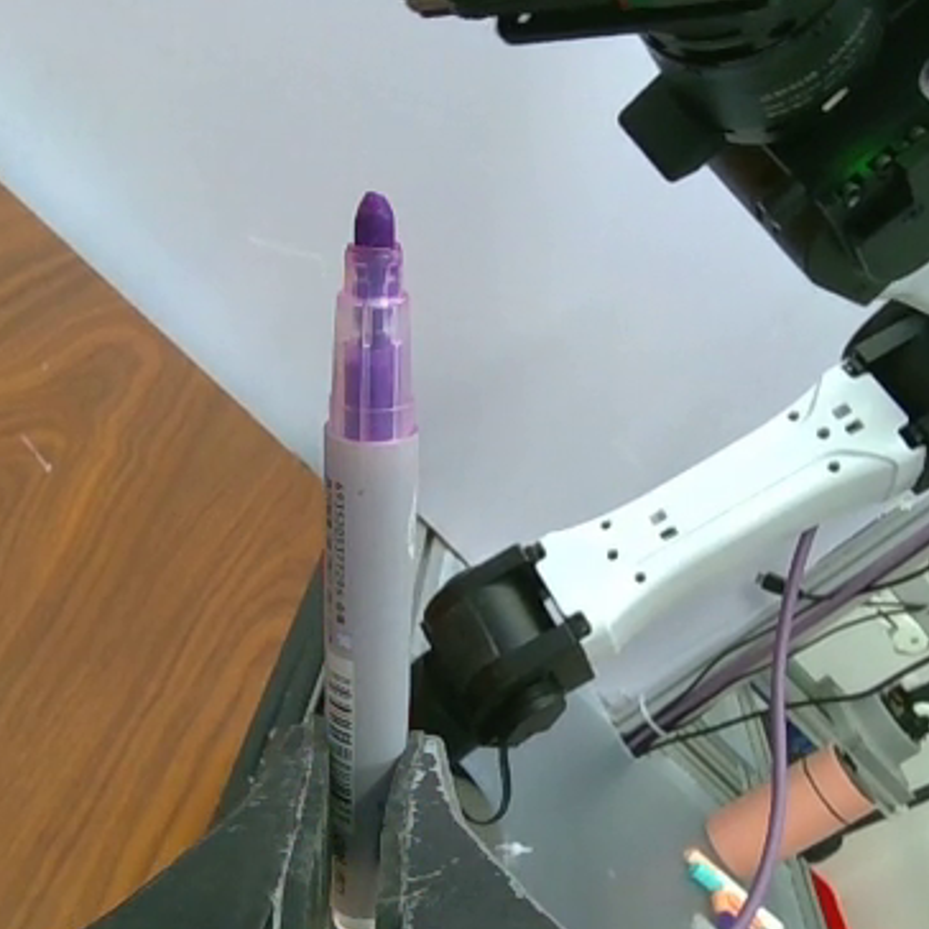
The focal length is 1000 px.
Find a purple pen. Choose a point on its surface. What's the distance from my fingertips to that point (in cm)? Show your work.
Where the fingertips would meet: at (364, 752), depth ≈ 14.8 cm
Purple pen: at (371, 450), depth ≈ 11.0 cm
Forward = object depth − fingertip depth = 11.0 − 14.8 = -3.8 cm
Right of the fingertips ≈ 0.3 cm
Down from the fingertips ≈ -4.0 cm
Total distance = √(forward² + right² + down²) = √((-3.8)² + 0.3² + (-4.0)²) = 5.5 cm
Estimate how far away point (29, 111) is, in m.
0.726
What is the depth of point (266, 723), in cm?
53.9
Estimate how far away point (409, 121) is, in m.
0.698
